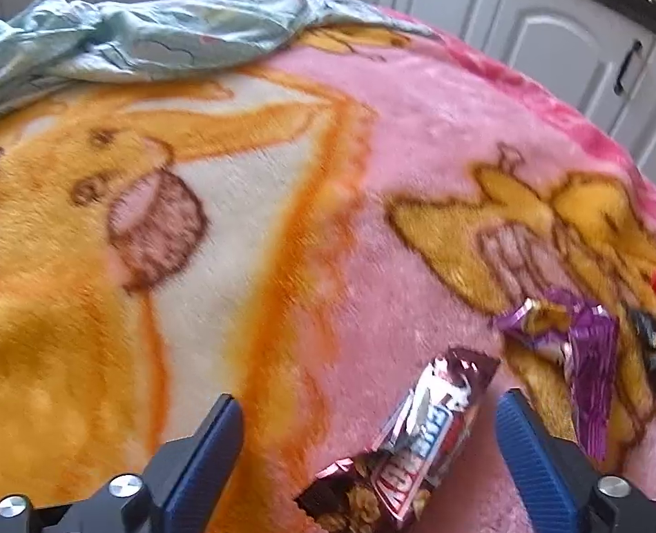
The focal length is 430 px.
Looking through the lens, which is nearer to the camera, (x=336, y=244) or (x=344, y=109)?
(x=336, y=244)

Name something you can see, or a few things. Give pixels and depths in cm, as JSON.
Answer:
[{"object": "pink cartoon blanket", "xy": [89, 286], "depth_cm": 15.3}, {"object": "brown candy-bar wrapper", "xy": [407, 456], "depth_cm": 11.3}]

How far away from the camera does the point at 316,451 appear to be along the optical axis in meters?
0.122

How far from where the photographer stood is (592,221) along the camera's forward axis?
22.7cm

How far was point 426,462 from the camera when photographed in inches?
4.40

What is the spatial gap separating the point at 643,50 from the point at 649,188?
567 mm

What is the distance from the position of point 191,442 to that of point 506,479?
0.101 metres

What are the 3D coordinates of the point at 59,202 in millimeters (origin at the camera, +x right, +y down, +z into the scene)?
(-138, -35, 185)

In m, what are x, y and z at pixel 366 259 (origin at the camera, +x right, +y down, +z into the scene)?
(0.016, -0.003, 0.182)

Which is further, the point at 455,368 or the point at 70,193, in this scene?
the point at 70,193

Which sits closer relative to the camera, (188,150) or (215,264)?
(215,264)

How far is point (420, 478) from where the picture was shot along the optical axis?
108mm

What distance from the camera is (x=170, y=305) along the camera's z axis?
15.3 centimetres

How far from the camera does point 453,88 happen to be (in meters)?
0.344

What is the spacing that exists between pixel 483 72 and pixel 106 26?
0.373m

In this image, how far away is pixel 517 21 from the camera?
2.692ft

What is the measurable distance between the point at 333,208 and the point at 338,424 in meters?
0.107

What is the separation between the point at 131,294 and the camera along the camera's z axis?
15.3 cm
